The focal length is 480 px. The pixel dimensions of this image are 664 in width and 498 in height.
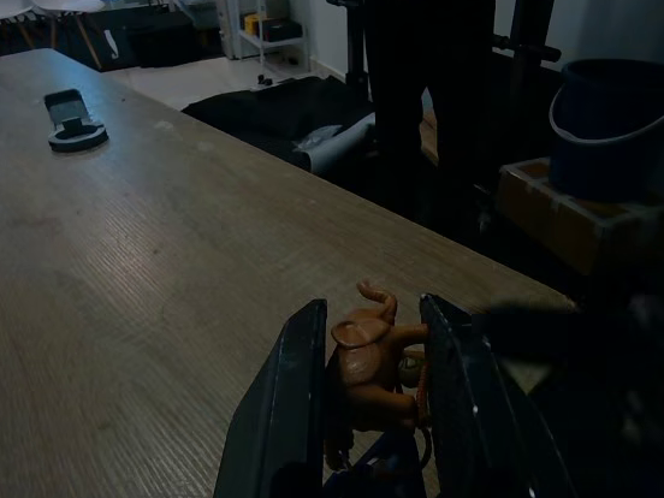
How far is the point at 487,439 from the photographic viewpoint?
0.069m

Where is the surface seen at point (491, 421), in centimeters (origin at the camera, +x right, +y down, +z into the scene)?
(2.4, 2.6, 7.1)

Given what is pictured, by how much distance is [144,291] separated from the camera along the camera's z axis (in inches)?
13.90

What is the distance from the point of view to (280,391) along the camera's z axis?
0.250ft

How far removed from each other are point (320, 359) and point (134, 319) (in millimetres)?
280

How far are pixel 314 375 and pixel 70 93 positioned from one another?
0.700 m

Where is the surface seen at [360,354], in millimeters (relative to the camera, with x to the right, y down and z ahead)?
(6, 22, 102)

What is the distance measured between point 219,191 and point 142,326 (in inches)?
7.15

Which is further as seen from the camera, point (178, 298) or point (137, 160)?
point (137, 160)

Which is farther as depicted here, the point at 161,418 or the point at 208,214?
the point at 208,214

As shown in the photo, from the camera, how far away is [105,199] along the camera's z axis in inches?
18.43

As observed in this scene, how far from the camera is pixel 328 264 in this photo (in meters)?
0.369

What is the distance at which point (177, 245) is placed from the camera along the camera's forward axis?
1.303 ft

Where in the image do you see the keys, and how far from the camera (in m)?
[372,366], 0.100 m

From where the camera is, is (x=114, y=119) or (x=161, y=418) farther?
(x=114, y=119)

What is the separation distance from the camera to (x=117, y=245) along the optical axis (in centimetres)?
40.1

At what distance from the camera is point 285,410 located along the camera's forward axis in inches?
2.87

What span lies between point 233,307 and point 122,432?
4.18 inches
